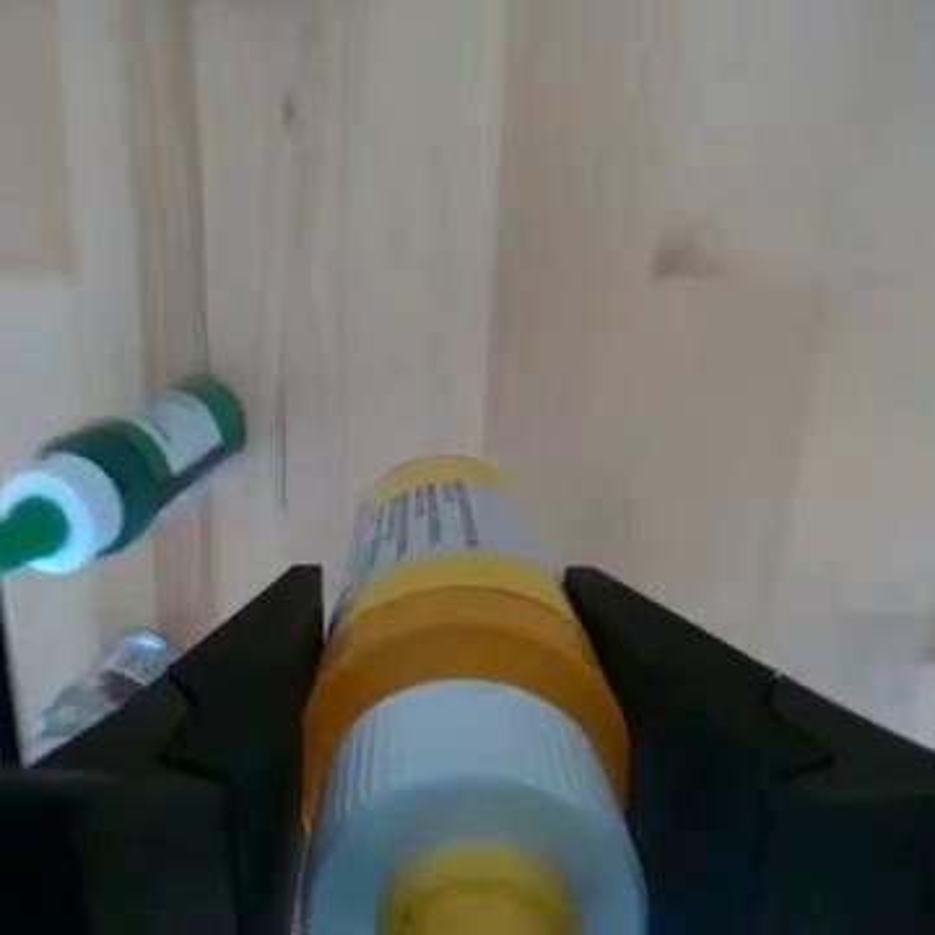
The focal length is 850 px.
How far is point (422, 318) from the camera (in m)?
0.27
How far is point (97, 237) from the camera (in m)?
0.28
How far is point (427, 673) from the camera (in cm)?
7.8
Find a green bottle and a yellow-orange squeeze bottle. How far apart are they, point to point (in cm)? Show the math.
Green bottle: at (115, 473), depth ~ 21.6 cm
Yellow-orange squeeze bottle: at (440, 611), depth ~ 8.4 cm
Gap across the image ~ 7.3 cm
Depth gap = 21.6 - 8.4 = 13.2 cm
Distance = sqrt(gap across the image**2 + depth gap**2) = sqrt(7.3**2 + 13.2**2) = 15.1 cm
